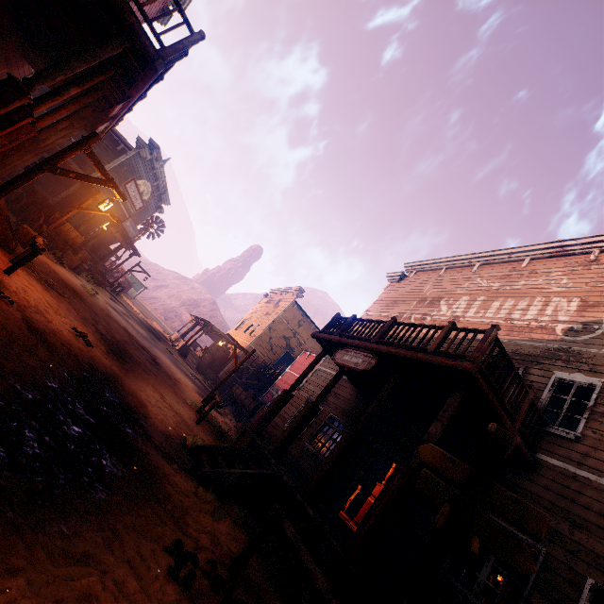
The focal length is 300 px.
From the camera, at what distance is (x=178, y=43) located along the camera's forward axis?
5762 mm

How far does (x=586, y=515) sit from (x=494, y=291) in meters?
7.80

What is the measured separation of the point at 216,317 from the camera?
75.0m

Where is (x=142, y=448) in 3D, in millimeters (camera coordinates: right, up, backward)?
(-2553, -2356, -4848)

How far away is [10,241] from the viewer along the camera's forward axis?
8133mm

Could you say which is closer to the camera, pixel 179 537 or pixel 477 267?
pixel 179 537

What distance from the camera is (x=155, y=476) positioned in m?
4.45

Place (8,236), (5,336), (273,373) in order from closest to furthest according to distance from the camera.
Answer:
(5,336), (8,236), (273,373)

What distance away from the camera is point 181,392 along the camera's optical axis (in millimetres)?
12031

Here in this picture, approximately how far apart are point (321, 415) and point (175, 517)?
9.03 meters

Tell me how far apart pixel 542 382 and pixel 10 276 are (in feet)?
42.5

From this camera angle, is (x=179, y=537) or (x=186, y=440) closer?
(x=179, y=537)

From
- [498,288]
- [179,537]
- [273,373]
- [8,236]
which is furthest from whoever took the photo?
[273,373]

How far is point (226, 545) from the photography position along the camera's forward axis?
4332mm

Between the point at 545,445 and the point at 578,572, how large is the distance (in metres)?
2.27

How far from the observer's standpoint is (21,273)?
24.7 feet

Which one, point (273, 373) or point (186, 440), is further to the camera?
point (273, 373)

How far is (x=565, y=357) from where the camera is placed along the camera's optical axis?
7938 millimetres

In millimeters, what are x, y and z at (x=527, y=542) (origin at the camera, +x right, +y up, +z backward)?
(4286, -4573, -5750)

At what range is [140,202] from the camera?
81.6 feet

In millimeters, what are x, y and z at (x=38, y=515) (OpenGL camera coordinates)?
(-2044, -1656, -2340)

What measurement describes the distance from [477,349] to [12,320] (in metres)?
8.20

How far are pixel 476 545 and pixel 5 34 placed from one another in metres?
16.4
